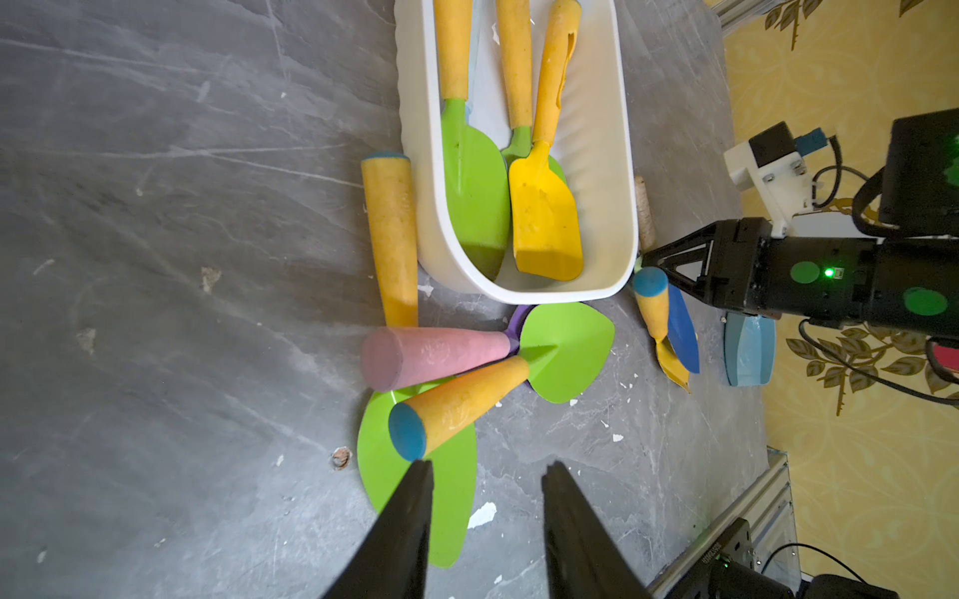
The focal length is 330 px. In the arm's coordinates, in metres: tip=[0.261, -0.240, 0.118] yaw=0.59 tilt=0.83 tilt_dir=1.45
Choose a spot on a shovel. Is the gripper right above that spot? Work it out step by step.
Shovel: at (547, 246)
Going straight down, the gripper lands at: (390, 426)
Offset right in the image ≈ 0.128 m
Offset up in the image ≈ 0.101 m
Image right, in the arm's axes = (cos(yaw), sin(yaw)) = (cos(0.59), sin(0.59)) = (0.831, 0.556)
Image up, in the arm's axes = (-sin(yaw), cos(yaw)) = (-0.556, 0.831)
Move = offset right · image right + offset up · image up = 0.128 · (0.831, 0.556) + 0.101 · (-0.556, 0.831) = (0.050, 0.155) m
New position = tip + move = (0.261, -0.240) + (0.050, 0.155) = (0.311, -0.085) m
Distance to move = √(0.050² + 0.155²) = 0.163 m
Lined up (within 0.02 m)? 0.163 ≥ 0.02, so no
